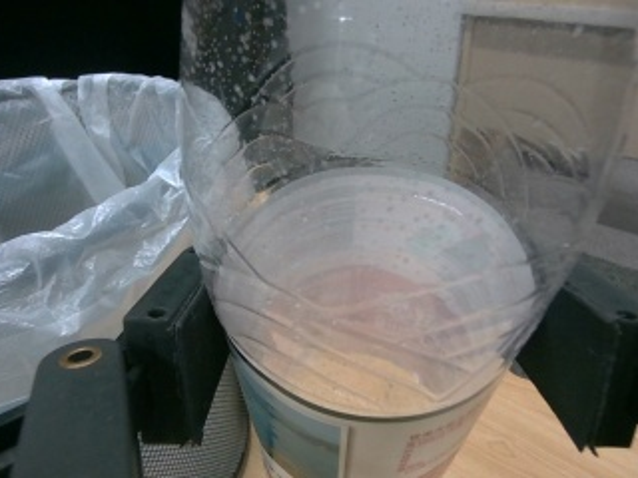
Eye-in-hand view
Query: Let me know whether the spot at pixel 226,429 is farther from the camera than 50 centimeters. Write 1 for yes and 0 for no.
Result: 0
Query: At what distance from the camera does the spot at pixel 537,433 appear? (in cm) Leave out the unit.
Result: 34.8
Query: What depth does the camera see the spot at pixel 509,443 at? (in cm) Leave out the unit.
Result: 34.5
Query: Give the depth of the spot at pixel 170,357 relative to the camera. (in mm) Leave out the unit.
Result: 73
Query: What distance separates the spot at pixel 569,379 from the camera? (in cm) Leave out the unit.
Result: 8.2
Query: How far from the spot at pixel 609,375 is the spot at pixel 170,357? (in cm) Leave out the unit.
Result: 7.4
